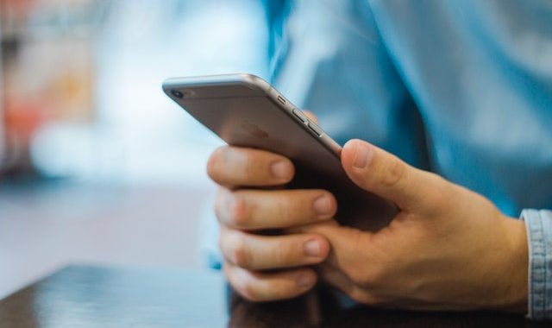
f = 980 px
Could you check which is nearer to the camera, pixel (341, 75) or the smartphone located at (280, 135)?
Answer:
The smartphone located at (280, 135)
how far away is pixel (341, 75) from the smartphone located at (280, 135)
I need it in cm.
Answer:
~14.6 centimeters
depth from camera for pixel (350, 89)
I need it in cm.
Answer:
~59.6 centimeters
